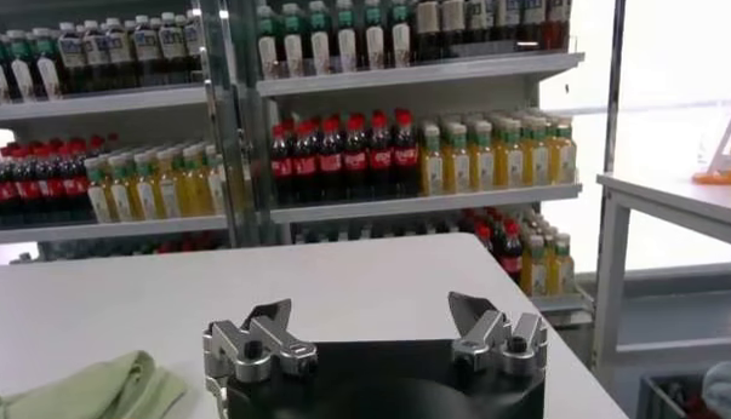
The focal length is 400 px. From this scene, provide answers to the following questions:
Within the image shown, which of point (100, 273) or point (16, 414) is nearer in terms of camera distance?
point (16, 414)

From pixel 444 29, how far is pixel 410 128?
275mm

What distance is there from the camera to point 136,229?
3.773ft

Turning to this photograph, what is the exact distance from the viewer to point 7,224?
46.66 inches

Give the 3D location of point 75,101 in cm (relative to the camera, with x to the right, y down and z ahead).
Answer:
(-78.5, -29.3, 108.1)

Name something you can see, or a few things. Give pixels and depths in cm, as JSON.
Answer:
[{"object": "shirt", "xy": [79, 397], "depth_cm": 29.8}]

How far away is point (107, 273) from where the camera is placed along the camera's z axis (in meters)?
0.582

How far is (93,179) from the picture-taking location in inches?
45.49

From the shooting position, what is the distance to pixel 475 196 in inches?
43.84

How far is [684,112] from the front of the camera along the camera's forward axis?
4.819 feet

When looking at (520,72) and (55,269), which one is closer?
(55,269)

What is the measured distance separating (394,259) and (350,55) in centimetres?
73.6

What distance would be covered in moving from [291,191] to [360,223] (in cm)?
28.7

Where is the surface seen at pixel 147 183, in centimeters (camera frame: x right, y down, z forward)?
(-62.8, -7.4, 114.8)

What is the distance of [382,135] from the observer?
3.666ft

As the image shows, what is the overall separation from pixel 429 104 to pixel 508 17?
1.325 ft

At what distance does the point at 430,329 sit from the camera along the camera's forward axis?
1.246 ft

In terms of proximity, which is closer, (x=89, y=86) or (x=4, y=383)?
(x=4, y=383)
